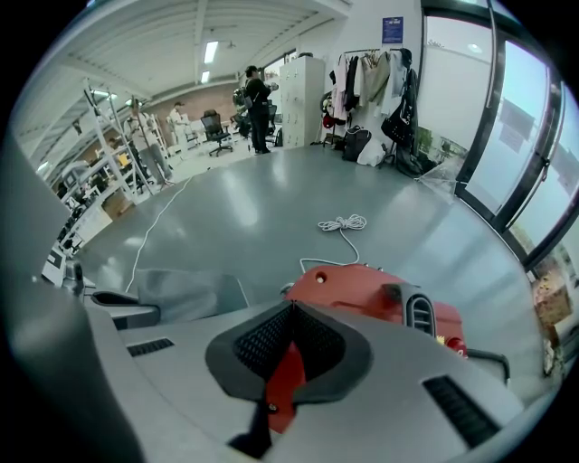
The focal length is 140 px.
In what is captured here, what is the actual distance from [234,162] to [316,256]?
5.527 ft

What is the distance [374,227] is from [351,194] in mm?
369

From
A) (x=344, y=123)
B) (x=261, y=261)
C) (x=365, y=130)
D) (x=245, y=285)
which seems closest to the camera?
(x=245, y=285)

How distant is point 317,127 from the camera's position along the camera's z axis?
7.618 feet

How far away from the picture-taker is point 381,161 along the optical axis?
151.6 centimetres

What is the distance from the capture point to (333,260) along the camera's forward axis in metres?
0.630

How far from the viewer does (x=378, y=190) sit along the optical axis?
3.619 feet

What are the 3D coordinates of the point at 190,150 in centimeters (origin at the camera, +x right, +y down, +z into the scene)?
(-350.6, -285.0, 354.2)

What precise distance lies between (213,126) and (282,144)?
1.889m

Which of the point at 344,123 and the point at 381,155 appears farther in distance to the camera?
the point at 344,123

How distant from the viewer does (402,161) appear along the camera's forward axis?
1.385 meters

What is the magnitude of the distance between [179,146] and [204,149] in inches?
42.11

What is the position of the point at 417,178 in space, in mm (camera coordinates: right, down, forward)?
(1598, -737, 1361)

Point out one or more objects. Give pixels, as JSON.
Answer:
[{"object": "coiled white cord", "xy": [341, 222]}, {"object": "vacuum cleaner", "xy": [380, 294]}]

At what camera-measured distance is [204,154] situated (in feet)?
10.707

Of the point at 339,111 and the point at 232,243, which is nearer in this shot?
the point at 232,243

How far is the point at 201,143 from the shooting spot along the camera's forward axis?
3700mm

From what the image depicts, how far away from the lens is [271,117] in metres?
2.593
